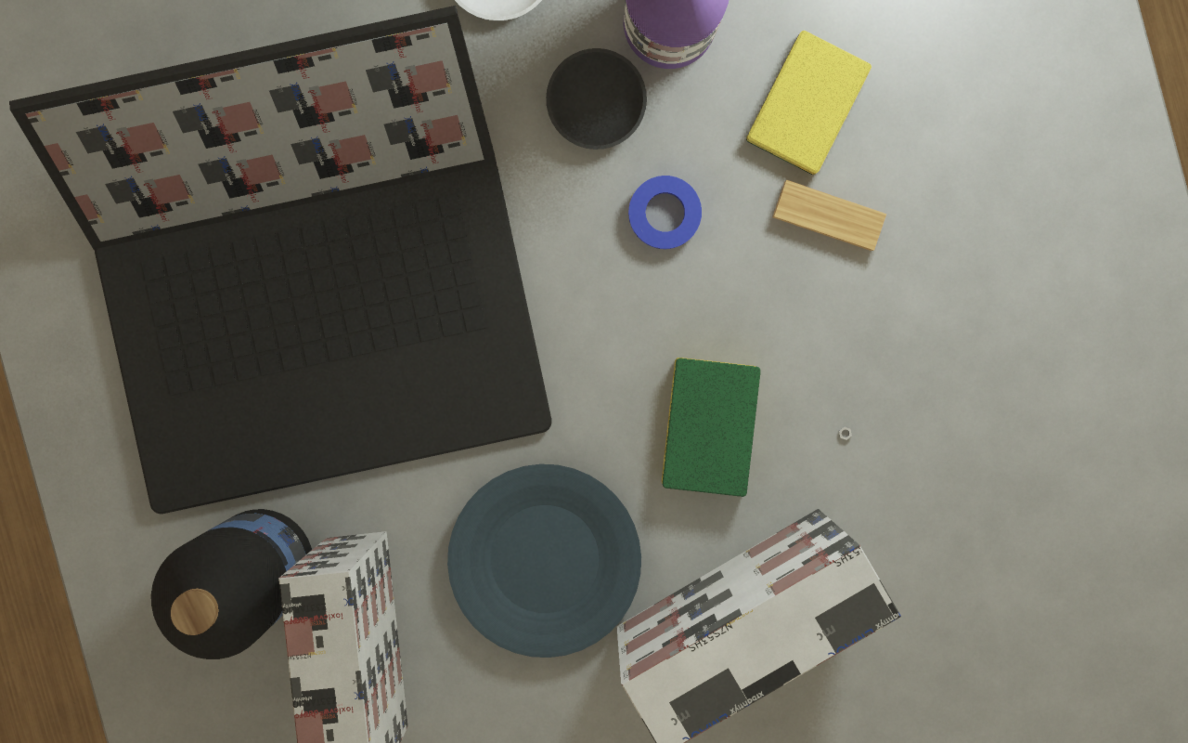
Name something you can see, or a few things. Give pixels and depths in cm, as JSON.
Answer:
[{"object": "bottle", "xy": [226, 583], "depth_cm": 157.1}, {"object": "laptop", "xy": [300, 257], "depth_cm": 182.3}]

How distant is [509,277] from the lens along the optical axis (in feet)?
5.986

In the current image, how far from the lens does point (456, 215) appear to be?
1.823m

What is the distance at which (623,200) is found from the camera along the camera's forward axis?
1.835m

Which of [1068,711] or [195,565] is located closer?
[195,565]

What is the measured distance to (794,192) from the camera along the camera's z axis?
1.815 meters

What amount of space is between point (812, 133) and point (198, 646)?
637mm

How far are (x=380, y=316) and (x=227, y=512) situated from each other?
0.206 m

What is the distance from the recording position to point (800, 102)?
180.8cm

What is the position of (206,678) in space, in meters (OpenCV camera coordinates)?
(-0.319, 0.252, 1.845)

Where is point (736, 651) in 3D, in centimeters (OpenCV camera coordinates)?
(9.9, 19.4, 155.5)

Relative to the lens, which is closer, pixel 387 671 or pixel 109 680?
pixel 387 671

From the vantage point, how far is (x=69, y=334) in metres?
1.838

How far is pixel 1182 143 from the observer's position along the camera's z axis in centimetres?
273.3

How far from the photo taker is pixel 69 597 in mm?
1844

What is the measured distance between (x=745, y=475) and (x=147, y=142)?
21.25 inches

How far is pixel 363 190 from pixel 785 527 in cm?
44.1

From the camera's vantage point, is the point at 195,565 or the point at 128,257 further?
the point at 128,257
